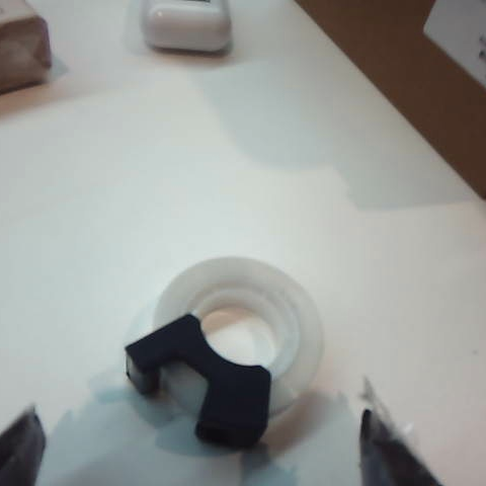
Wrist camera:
The camera is separated from the black cutter clip at (238, 393) by 5 inches.
